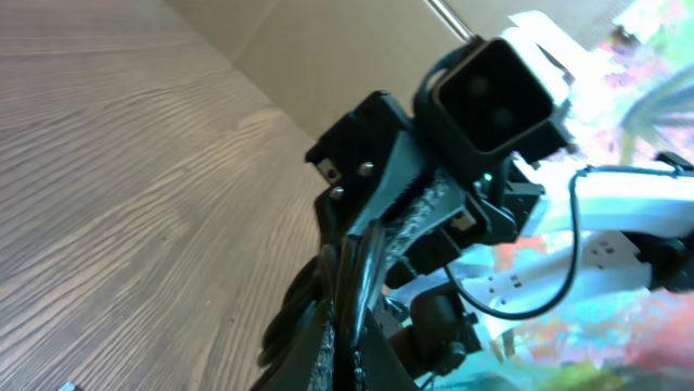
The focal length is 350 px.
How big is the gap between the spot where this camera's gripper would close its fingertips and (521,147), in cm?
12.0

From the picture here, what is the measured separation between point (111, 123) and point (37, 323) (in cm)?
27.4

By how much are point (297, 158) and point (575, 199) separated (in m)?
0.58

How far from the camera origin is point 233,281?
42.5cm

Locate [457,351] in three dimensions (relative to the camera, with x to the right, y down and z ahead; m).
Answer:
(0.123, 0.175, 0.397)

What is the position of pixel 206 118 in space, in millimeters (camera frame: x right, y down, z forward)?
(-251, -136, 622)

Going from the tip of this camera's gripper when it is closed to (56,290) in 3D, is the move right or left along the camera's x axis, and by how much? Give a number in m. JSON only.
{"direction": "left", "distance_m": 0.238}

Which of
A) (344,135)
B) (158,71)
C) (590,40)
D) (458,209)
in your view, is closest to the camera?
(458,209)

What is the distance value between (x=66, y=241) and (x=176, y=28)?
623 mm

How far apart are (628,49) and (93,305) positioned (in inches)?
41.08

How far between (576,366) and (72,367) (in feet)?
4.63

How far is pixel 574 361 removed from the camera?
46.00 inches

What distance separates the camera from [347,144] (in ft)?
0.65

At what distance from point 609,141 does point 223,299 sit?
0.94 metres

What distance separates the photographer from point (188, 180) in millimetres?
485

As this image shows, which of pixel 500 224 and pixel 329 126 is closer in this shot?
pixel 500 224

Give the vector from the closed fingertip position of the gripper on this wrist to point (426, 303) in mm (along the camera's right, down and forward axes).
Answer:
(98, 100, 342)

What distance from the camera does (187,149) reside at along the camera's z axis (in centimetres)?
52.7

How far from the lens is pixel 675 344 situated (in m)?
1.09

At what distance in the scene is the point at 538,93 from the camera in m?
0.15

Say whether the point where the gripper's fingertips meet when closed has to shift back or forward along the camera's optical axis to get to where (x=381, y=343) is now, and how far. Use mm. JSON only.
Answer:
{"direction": "back", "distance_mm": 24}

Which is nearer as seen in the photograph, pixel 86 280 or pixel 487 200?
pixel 487 200

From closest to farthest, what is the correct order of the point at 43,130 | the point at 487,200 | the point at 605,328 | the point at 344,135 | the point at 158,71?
the point at 344,135
the point at 487,200
the point at 43,130
the point at 158,71
the point at 605,328

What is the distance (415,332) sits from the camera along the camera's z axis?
43.5 cm

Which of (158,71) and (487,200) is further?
(158,71)

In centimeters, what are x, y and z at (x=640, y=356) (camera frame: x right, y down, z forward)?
(94.5, 51.9, 112.8)

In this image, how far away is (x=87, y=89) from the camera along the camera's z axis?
45.8 cm
